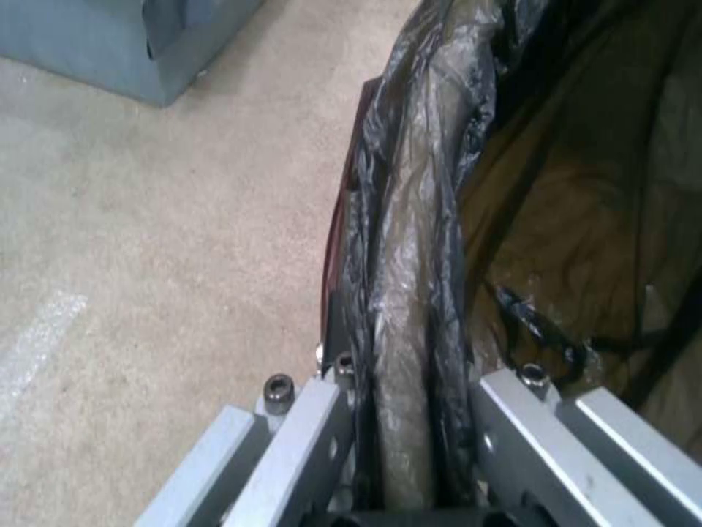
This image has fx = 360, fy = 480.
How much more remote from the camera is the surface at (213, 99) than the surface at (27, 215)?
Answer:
21.3 cm.
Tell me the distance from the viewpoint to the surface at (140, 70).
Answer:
62.1 cm.
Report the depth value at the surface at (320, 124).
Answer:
71.5 cm.
